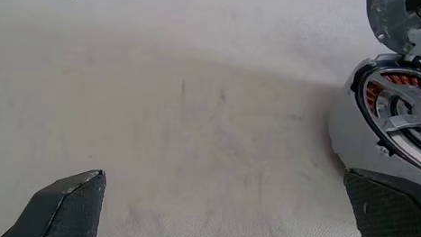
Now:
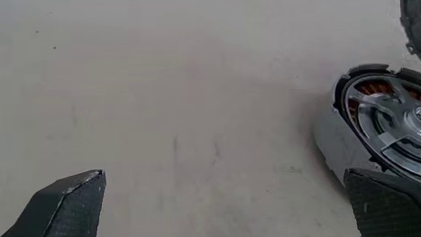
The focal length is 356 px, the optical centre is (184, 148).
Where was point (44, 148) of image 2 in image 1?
[58, 83]
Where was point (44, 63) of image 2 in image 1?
[61, 7]
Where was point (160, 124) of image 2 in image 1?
[170, 71]
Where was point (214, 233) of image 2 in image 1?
[215, 170]
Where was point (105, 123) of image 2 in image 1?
[118, 65]
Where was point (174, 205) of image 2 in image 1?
[179, 143]
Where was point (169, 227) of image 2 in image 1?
[174, 162]
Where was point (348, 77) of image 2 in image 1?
moved
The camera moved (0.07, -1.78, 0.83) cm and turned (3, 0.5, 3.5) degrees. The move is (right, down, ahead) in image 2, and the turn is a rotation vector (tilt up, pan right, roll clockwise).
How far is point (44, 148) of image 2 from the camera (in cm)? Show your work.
Same point in image 1: (58, 83)
Lens distortion: small
Corrected for the turn = (58, 83) rotated by (-3, -0.5, -3.5) degrees = (52, 110)
Disparity in y = 110 − 148 = -38 px
Pixels from centre = 110 − 148 = -38 px
Depth = (focal length × move down − pixels from centre × move ahead) / disparity = (356 × (-1.78) − (-38) × 0.83) / (-38) = (-633.68 − (-31.54)) / (-38) = -602.14 / (-38) = 15.8 cm
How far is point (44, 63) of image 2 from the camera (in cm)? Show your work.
Same point in image 1: (61, 7)
Lens distortion: small
Corrected for the turn = (61, 7) rotated by (-3, -0.5, -3.5) degrees = (52, 35)
Disparity in y = 35 − 63 = -28 px
Pixels from centre = 35 − 148 = -113 px
Depth = (focal length × move down − pixels from centre × move ahead) / disparity = (356 × (-1.78) − (-113) × 0.83) / (-28) = (-633.68 − (-93.79)) / (-28) = -539.89 / (-28) = 19.3 cm
